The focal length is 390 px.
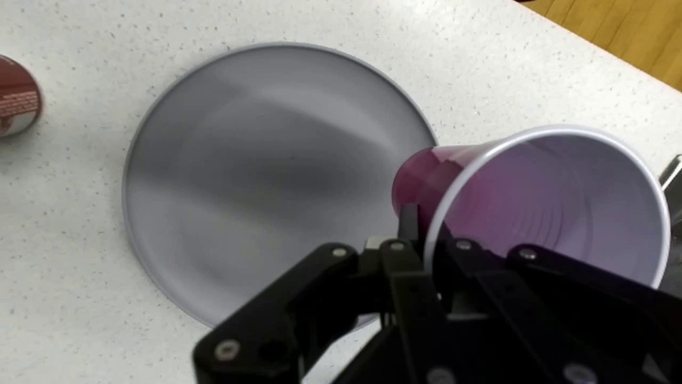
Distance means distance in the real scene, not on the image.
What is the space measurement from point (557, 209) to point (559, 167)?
2.3 cm

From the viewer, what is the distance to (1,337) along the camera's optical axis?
0.349 metres

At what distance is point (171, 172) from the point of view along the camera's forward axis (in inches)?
12.36

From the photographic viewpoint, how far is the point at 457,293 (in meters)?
0.117

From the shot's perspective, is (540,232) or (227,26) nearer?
(540,232)

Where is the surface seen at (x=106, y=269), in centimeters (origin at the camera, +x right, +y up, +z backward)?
(-20.7, -7.1, -33.9)

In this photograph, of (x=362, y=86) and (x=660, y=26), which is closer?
(x=362, y=86)

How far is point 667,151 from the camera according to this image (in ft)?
1.178

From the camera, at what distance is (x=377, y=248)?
13.5 centimetres

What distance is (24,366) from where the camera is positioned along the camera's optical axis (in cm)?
36.1

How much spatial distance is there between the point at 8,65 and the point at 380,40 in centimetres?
26.1

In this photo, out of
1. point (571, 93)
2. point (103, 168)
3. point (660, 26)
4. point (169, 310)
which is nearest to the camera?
point (103, 168)

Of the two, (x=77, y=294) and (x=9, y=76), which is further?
(x=77, y=294)

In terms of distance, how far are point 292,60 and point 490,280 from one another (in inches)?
9.47

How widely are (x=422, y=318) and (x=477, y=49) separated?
281 millimetres

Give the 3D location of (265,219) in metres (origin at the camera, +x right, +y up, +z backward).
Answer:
(-0.068, -0.028, -0.337)

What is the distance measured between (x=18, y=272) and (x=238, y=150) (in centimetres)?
21.9

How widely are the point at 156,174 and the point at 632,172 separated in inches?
12.09

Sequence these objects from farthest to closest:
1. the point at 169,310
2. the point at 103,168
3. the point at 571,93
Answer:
the point at 169,310 → the point at 571,93 → the point at 103,168

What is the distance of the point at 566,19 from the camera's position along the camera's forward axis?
1162 mm

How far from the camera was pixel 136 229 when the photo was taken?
32.1 cm

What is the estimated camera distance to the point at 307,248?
35.0cm

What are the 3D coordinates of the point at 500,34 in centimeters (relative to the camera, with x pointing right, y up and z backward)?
(12.4, 12.2, -31.0)
